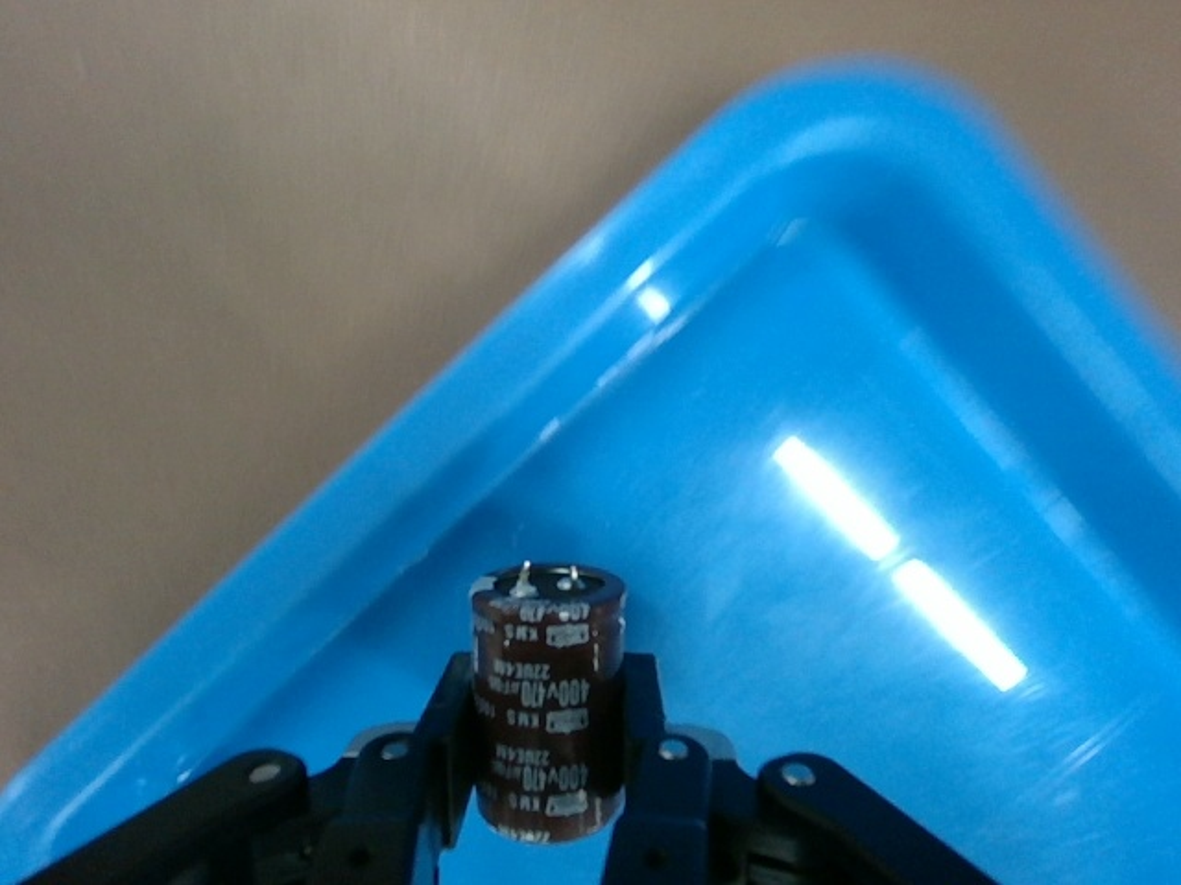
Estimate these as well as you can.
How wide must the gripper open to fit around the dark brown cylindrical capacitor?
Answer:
2.7 cm
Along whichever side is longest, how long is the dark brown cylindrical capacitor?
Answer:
5.0 cm
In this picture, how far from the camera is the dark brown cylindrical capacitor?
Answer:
12.3 cm
